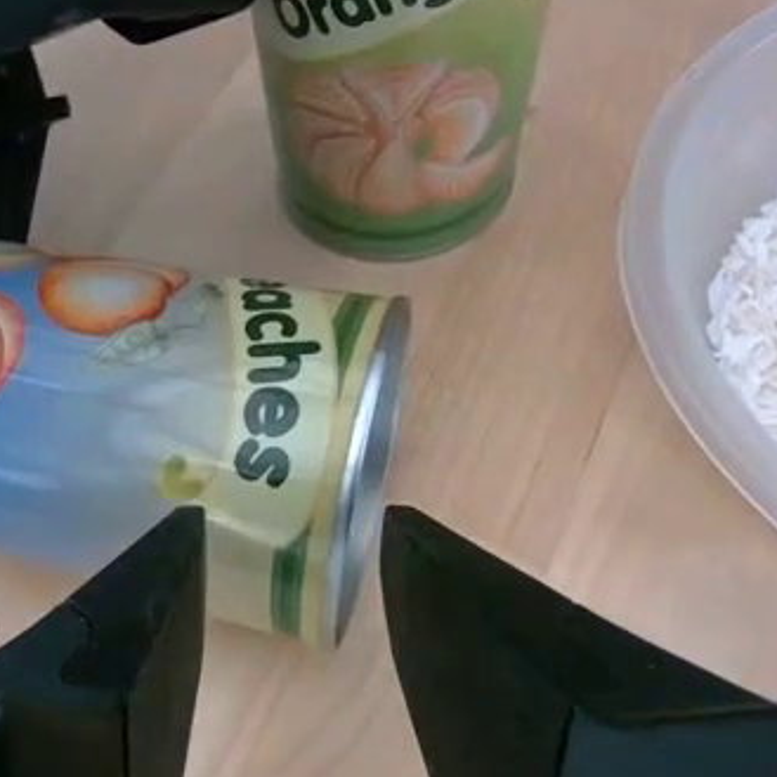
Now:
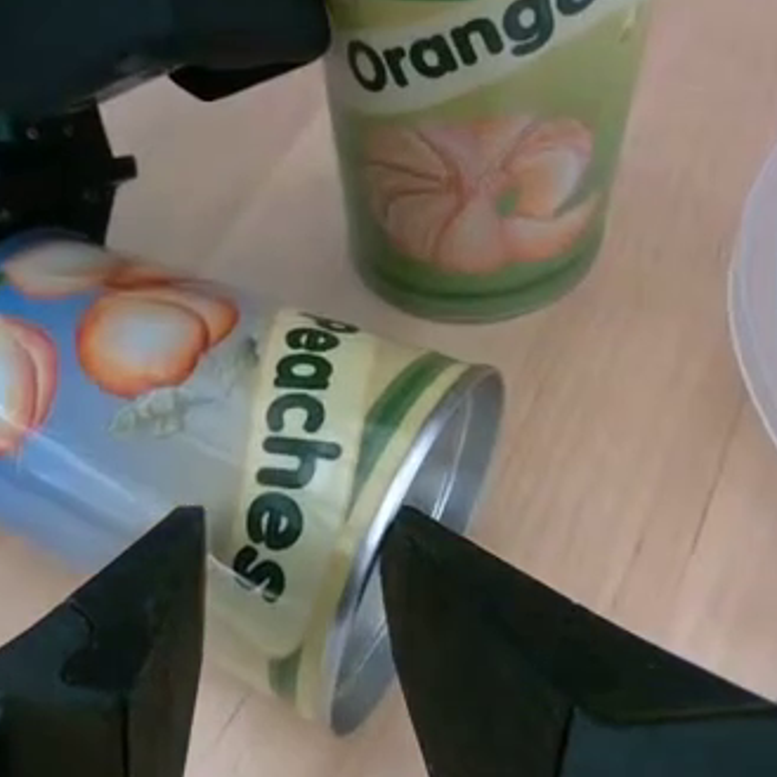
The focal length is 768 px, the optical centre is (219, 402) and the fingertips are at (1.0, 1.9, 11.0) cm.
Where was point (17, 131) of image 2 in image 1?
out of view
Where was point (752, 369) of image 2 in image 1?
[635, 300]
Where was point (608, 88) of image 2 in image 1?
[514, 41]
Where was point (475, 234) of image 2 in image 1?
[393, 178]
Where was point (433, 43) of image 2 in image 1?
out of view
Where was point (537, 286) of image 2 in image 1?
[452, 226]
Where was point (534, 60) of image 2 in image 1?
[445, 12]
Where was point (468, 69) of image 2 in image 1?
[385, 19]
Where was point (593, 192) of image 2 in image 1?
[503, 138]
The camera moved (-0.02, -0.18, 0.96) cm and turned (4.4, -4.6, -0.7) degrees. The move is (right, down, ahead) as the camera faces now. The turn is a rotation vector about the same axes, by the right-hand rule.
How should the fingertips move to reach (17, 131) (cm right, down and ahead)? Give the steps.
Match in image 1: out of view, so can't triangulate
Depth: about 15.1 cm
Right of the camera = (x - centre x) * depth / focal length = (17 - 219) * 15.1 / 768 = -4.0 cm
Down from the camera = (y - centre y) * depth / focal length = (131 - 402) * 15.1 / 768 = -5.3 cm
From the fingertips = (right, down, depth) - fingertips = (-4.0, -5.3, 15.1) - (1.0, 1.9, 11.0) = (-5.0, -7.2, 4.1) cm
Between the fingers? no
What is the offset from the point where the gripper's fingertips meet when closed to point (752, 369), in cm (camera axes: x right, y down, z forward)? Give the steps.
Match in image 1: (635, 300)
Lens distortion: small
Corrected for the turn = (635, 300) rotated by (-4.4, 4.6, 0.7) degrees = (716, 362)
Disparity in x = 716 - 752 = -36 px
Pixels from centre = 716 - 219 = 497 px
Depth = (focal length * move right - pixels from centre * move ahead) / disparity = (768 * (-0.02) - 497 * 0.96) / (-36) = (-15.36 - 477.12) / (-36) = -492.48 / (-36) = 13.7 cm
Right of the camera = (x - centre x) * depth / focal length = (752 - 219) * 13.7 / 768 = 9.5 cm
Down from the camera = (y - centre y) * depth / focal length = (369 - 402) * 13.7 / 768 = -0.6 cm
From the fingertips = (right, down, depth) - fingertips = (9.5, -0.6, 13.7) - (1.0, 1.9, 11.0) = (8.5, -2.5, 2.7) cm
Between the fingers? no
